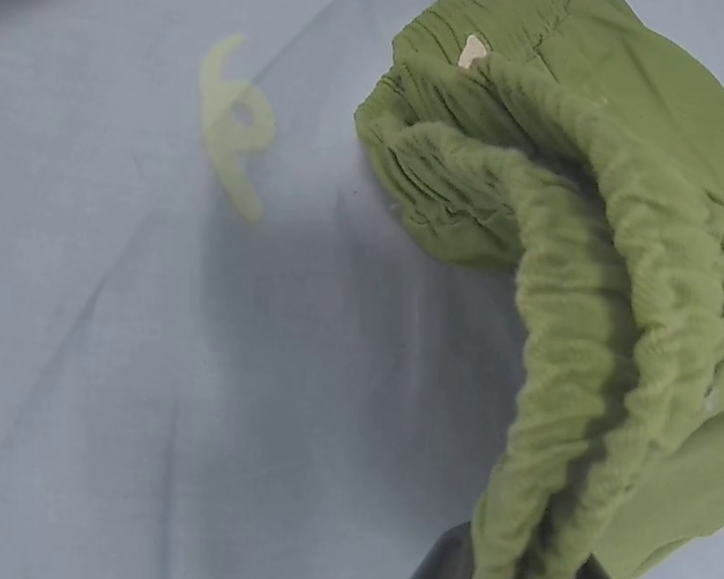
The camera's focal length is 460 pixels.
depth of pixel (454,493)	131 mm
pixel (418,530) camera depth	125 mm
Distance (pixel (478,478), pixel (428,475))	19 mm
